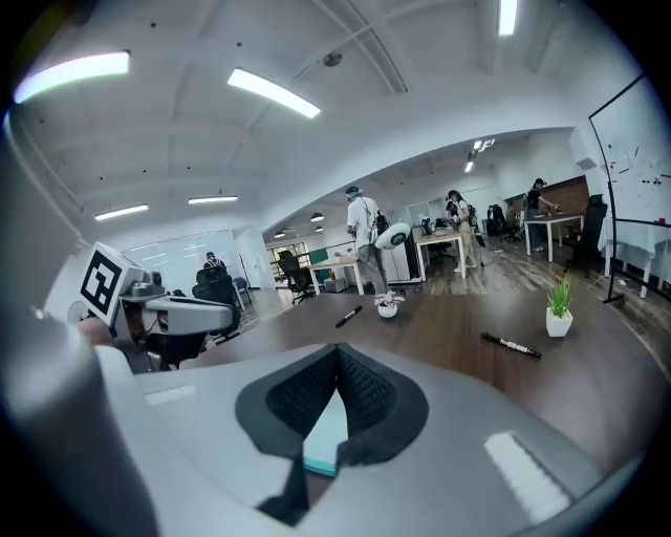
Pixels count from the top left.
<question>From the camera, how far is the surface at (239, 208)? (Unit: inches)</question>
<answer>171.1 inches</answer>
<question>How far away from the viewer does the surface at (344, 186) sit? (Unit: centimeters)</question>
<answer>288.8 centimeters</answer>
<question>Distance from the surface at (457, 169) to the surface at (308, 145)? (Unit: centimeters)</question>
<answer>409.3 centimeters</answer>
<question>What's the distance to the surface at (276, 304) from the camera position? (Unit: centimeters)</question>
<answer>342.4 centimeters</answer>
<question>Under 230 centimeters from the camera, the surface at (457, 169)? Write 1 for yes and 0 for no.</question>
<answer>0</answer>
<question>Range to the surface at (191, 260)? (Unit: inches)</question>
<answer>130.0 inches</answer>
